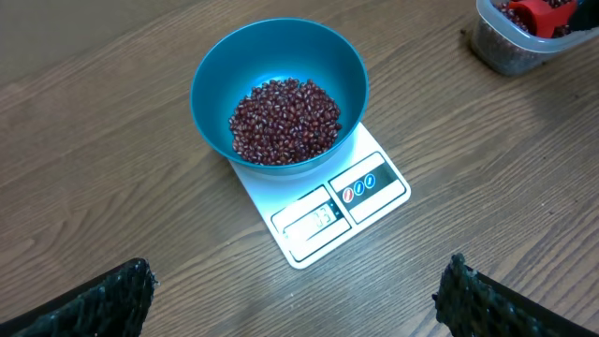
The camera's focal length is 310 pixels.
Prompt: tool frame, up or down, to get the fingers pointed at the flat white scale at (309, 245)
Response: Down.

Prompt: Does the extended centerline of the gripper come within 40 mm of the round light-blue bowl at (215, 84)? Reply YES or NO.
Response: NO.

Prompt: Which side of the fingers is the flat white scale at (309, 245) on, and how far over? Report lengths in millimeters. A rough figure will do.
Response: Right by 9 mm.

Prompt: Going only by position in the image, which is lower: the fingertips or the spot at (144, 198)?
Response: The fingertips.

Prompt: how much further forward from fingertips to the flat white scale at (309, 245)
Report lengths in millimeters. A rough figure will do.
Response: Around 176 mm.

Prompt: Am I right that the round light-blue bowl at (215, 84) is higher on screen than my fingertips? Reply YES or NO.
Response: YES.

